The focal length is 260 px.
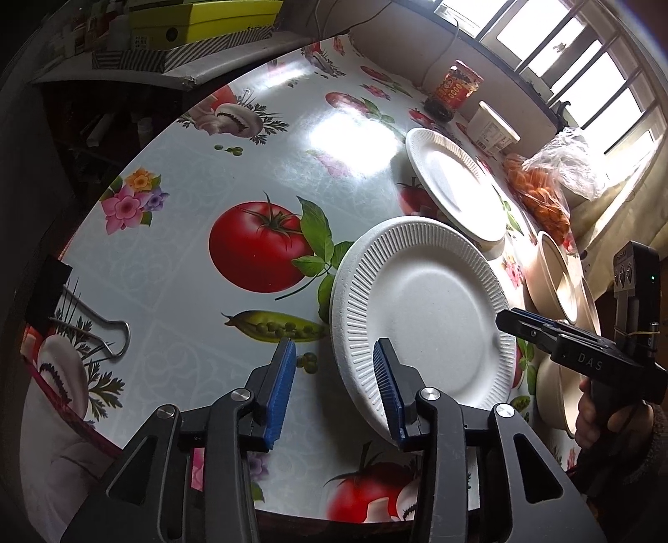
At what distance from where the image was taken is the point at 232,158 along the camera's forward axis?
0.180 m

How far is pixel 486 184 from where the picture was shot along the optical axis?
312mm

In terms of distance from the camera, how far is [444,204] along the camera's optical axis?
0.233 metres

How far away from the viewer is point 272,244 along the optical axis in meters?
0.163

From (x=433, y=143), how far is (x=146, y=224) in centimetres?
33.8

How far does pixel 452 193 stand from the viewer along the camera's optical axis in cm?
27.1

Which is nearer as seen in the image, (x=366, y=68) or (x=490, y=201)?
(x=490, y=201)

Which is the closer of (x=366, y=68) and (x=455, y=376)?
(x=455, y=376)

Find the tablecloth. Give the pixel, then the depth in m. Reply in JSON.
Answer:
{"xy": [188, 201], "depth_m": 0.152}

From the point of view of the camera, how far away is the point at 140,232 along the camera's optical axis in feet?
0.428

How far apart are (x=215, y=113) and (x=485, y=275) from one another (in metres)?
0.295

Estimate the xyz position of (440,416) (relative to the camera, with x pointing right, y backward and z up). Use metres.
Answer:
(0.032, -0.064, -0.041)

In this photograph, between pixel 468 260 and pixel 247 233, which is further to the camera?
pixel 468 260

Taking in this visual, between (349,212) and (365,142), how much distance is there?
0.384 ft

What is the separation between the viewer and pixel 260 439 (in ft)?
0.206

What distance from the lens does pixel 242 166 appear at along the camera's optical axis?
180 mm

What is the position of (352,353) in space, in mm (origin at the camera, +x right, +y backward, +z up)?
(11, -133, -39)

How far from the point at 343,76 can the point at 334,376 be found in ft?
1.482
